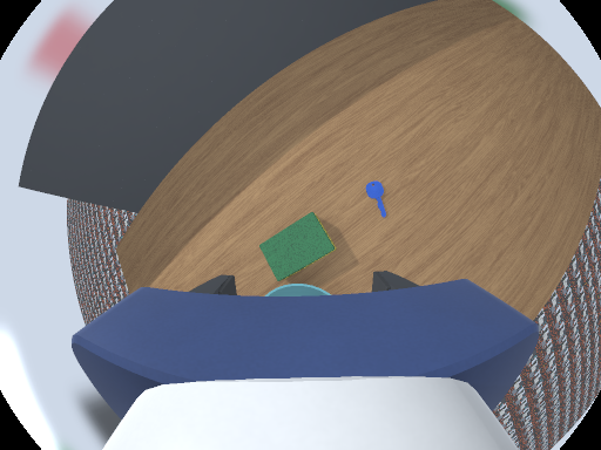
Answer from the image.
Input: Find which of the point at (240, 236) and the point at (367, 215) lies farther from the camera.
Output: The point at (240, 236)
Input: Find which of the point at (328, 117) and the point at (413, 148) lies farther from the camera.
Output: The point at (328, 117)
Input: what is distance between the sponge at (297, 246) and the key at (376, 195)
Output: Roughly 14 cm
Input: Depth reading at the sponge at (297, 246)?
Output: Roughly 29 cm
Input: For this image, determine the depth of the key at (376, 195).
Output: Roughly 30 cm
Input: Looking at this photo, what's the depth of the point at (396, 176)?
Output: Roughly 30 cm
Input: Give me the depth of the point at (281, 275).
Output: Roughly 30 cm
